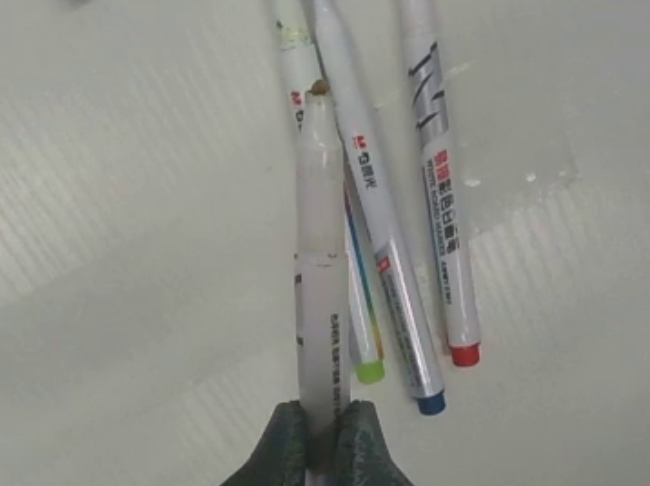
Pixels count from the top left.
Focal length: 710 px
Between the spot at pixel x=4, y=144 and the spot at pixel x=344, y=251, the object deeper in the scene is the spot at pixel x=4, y=144.
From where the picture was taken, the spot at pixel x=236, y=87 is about 0.199 m away.
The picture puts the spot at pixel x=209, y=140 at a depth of 0.200 m.
